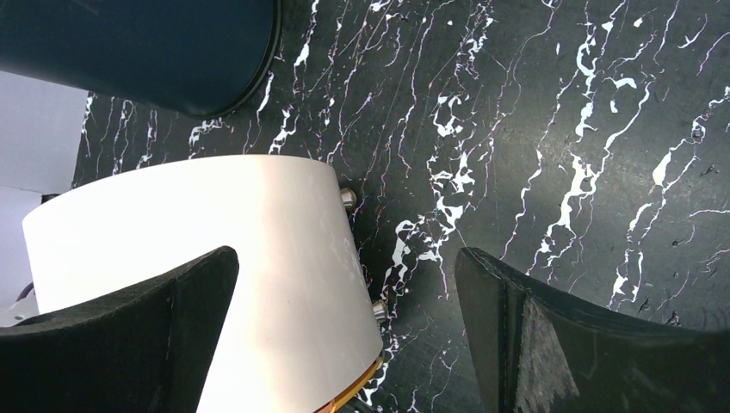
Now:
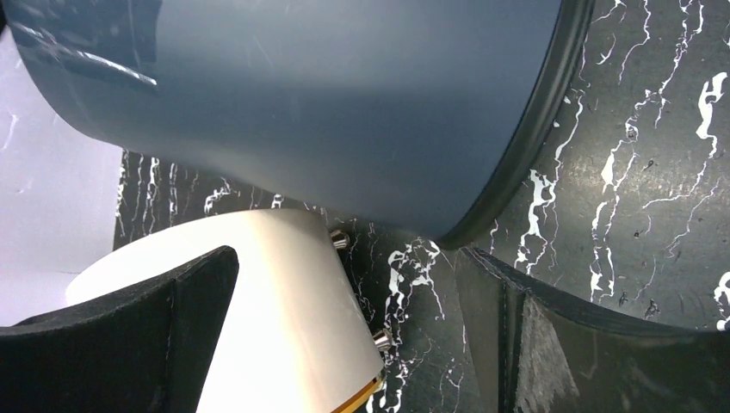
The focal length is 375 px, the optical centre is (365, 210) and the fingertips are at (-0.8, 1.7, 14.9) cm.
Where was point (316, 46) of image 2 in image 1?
out of view
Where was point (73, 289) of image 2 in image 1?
[29, 225]
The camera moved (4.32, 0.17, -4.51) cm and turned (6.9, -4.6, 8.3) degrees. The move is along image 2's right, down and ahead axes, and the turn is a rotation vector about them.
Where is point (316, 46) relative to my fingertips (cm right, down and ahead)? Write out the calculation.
Same point in image 1: out of view, so can't triangulate
Estimated depth ~ 16.6 cm
Right of the camera = (x - centre x) * depth / focal length = (316 - 365) * 16.6 / 375 = -2.2 cm
Down from the camera = (y - centre y) * depth / focal length = (46 - 210) * 16.6 / 375 = -7.3 cm
Offset = (right, down, depth) - fingertips = (-2.2, -7.3, 16.6) - (-0.8, 1.7, 14.9) = (-1.4, -9.0, 1.7) cm
Between the fingers? no
